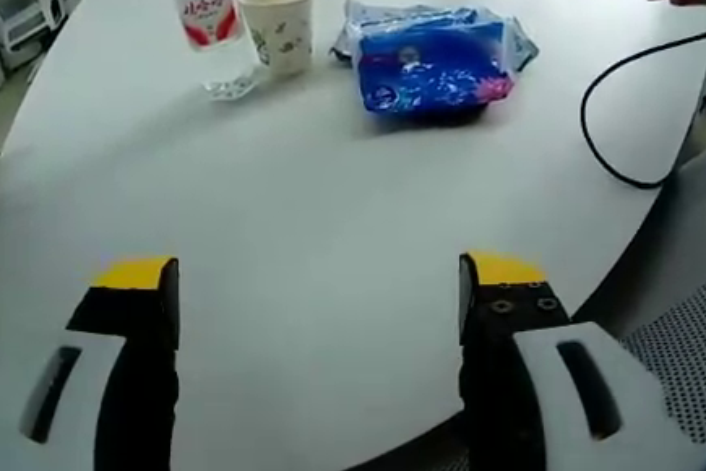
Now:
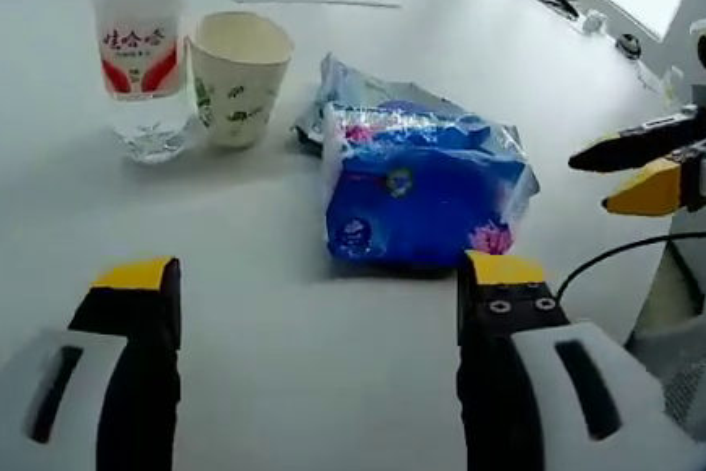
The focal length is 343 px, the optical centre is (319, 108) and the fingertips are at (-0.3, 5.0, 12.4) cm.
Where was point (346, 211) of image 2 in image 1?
[374, 83]
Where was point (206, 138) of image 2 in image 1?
[269, 73]
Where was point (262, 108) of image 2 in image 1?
[302, 37]
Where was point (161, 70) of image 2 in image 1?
[227, 23]
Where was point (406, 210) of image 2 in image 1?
[420, 75]
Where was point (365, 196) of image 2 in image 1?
[385, 71]
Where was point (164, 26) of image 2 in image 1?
out of view
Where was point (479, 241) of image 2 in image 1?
[485, 89]
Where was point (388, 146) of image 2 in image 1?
[393, 34]
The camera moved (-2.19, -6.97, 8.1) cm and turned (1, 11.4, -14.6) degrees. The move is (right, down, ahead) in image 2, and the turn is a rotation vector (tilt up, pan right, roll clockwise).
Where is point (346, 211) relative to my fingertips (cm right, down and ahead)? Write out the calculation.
Match in image 1: (374, 83)
Lens distortion: small
Without the rotation = (374, 83) rotated by (-1, -11.4, 14.6) degrees = (310, 95)
Shift in y = 95 - 211 = -116 px
Pixels from centre = 95 - 108 = -13 px
Depth = (focal length * move down - pixels from centre * move ahead) / shift = (343 * (-6.97) - (-13) * 8.1) / (-116) = (-2390.71 - (-105.3)) / (-116) = -2285.41 / (-116) = 19.7 cm
Right of the camera: about 1.6 cm
Down from the camera: about 6.1 cm
Offset = (right, down, depth) - fingertips = (1.6, 6.1, 19.7) - (-0.3, 5.0, 12.4) = (1.9, 1.1, 7.3) cm
Between the fingers? no
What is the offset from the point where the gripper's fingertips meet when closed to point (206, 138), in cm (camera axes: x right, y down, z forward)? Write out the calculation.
Match in image 1: (269, 73)
Lens distortion: small
Without the rotation = (269, 73) rotated by (-1, -11.4, 14.6) degrees = (208, 57)
Shift in y = 57 - 138 = -81 px
Pixels from centre = 57 - 108 = -51 px
Depth = (focal length * move down - pixels from centre * move ahead) / shift = (343 * (-6.97) - (-51) * 8.1) / (-81) = (-2390.71 - (-413.1)) / (-81) = -1977.61 / (-81) = 24.4 cm
Right of the camera: about -8.3 cm
Down from the camera: about 2.2 cm
Offset = (right, down, depth) - fingertips = (-8.3, 2.2, 24.4) - (-0.3, 5.0, 12.4) = (-8.0, -2.8, 12.0) cm
Between the fingers? no
